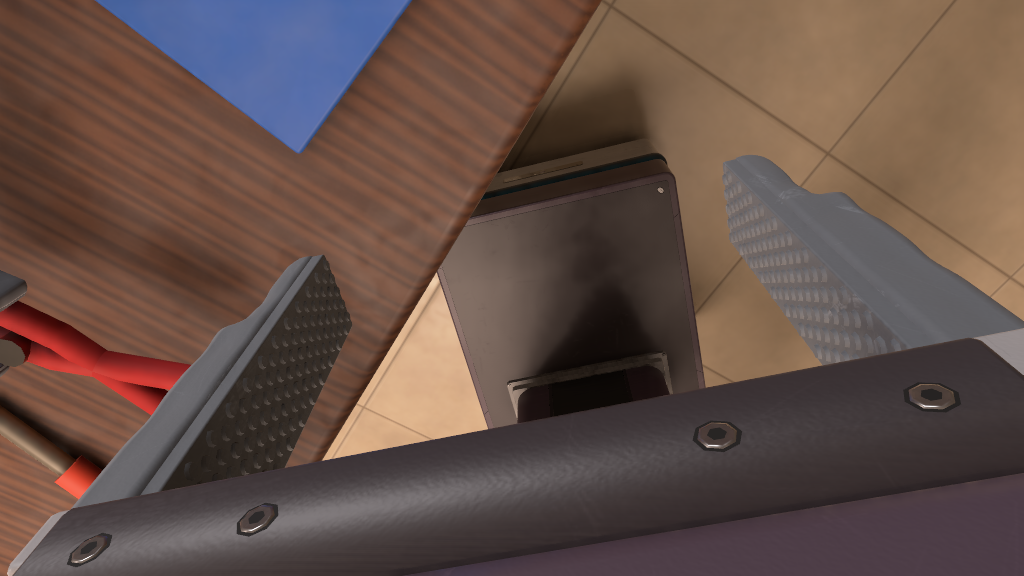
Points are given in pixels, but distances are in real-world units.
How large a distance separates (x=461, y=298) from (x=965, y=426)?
1022 mm

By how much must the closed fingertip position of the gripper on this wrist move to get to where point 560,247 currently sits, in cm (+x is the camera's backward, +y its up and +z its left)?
(-84.7, 5.2, -7.2)

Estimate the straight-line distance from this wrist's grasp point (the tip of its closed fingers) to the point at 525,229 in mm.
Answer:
839

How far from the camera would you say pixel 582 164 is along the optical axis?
1.11m

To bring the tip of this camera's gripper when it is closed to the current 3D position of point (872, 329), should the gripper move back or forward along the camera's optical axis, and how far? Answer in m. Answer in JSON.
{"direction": "back", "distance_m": 0.086}

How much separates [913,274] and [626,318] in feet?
3.26

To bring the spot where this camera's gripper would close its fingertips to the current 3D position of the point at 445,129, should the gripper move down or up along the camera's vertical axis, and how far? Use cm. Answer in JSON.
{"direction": "up", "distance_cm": 8.9}

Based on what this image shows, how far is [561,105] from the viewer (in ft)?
3.85

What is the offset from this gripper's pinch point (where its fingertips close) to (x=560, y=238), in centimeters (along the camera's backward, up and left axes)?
(-84.1, 6.6, -7.1)

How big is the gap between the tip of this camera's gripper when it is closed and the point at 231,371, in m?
0.08

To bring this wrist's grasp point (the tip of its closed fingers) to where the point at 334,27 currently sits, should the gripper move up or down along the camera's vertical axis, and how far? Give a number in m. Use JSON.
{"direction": "up", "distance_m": 0.141}

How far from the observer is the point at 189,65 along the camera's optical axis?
1.299 feet

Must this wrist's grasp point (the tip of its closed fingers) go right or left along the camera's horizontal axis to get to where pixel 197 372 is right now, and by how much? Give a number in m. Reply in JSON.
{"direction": "left", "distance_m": 0.068}

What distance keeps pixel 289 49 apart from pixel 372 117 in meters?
0.06

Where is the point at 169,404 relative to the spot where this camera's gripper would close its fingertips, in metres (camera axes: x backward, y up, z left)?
(0.059, -0.033, 0.070)

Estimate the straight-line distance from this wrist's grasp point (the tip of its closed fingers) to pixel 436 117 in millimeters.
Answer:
253

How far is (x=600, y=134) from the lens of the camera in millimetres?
1196

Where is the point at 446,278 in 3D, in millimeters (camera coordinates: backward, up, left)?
(-1059, 15, 105)

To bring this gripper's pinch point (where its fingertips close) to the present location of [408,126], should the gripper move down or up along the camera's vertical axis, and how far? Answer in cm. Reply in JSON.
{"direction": "up", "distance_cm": 9.1}

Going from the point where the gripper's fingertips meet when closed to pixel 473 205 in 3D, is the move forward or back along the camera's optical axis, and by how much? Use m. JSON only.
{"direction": "forward", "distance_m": 0.258}
